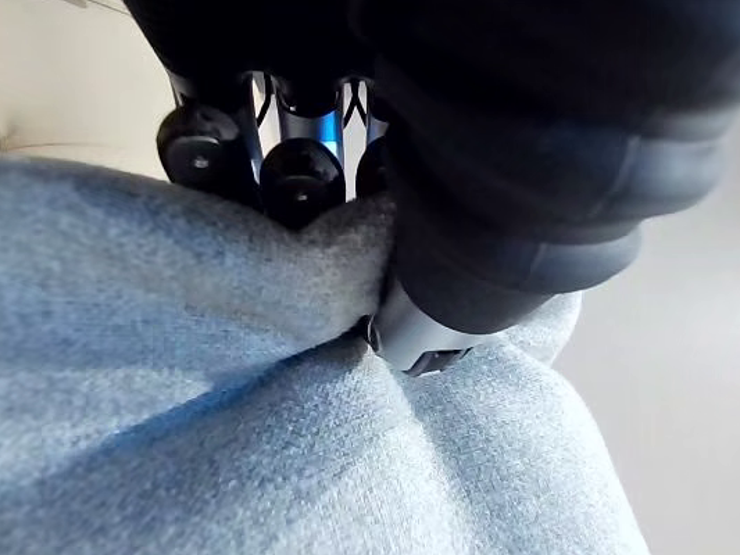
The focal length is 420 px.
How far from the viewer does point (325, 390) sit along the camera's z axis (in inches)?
3.53

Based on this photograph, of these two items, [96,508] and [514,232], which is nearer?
[514,232]

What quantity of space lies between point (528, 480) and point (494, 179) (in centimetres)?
8.1

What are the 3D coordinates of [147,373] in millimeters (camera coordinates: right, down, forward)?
(-47, 20, 95)

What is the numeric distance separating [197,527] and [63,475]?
30mm

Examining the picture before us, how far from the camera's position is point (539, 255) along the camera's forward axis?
0.225 ft

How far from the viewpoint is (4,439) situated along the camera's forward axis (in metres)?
0.091

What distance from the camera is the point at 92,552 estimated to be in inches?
3.42

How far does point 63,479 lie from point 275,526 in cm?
4.4

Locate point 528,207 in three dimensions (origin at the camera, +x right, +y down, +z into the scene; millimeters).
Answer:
(23, -10, 60)

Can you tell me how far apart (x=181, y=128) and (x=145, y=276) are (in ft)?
0.112

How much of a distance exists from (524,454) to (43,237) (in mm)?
116

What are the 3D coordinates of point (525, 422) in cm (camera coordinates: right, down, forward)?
(4.2, 3.9, 11.0)

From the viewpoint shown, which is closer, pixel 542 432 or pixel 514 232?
pixel 514 232

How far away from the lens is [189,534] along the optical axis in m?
0.090

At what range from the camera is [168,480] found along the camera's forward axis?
0.306 ft

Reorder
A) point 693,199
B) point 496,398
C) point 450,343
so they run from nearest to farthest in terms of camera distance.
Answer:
1. point 693,199
2. point 450,343
3. point 496,398

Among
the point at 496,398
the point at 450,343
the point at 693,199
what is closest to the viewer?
the point at 693,199

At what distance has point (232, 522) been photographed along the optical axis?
0.298ft

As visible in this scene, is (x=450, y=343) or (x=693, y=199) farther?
(x=450, y=343)

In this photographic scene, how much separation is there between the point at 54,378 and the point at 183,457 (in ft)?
0.102

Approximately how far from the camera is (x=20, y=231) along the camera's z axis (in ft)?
0.279

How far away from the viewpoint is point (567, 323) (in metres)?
0.125
